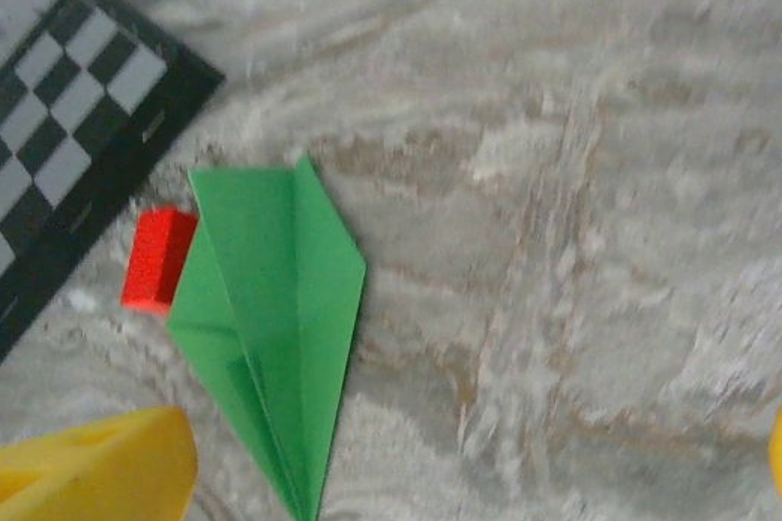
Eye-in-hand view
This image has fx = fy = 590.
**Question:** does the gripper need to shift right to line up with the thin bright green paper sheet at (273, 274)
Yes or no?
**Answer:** no

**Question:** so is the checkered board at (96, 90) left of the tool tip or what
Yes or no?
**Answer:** yes

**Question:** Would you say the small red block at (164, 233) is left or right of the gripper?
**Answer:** left

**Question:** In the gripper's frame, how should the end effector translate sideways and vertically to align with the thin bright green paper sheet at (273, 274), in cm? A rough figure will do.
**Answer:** left: 11 cm and down: 10 cm

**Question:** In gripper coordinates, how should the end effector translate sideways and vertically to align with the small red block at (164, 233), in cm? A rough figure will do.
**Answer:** left: 19 cm and down: 9 cm

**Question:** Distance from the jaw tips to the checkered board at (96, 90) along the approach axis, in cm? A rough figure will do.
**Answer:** 34 cm

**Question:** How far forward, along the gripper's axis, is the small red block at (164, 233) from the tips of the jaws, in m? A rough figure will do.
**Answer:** 0.24 m

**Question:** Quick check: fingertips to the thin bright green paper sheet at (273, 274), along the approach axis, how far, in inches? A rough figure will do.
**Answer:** 8 in

